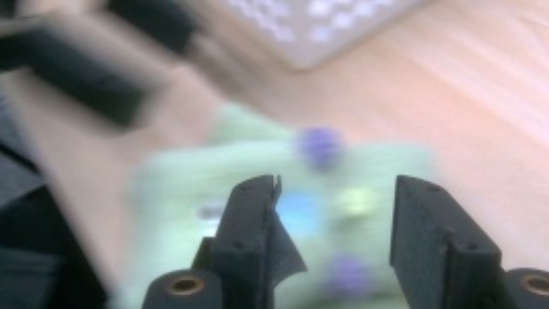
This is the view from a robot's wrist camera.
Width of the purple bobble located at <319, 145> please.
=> 1.5 centimetres.
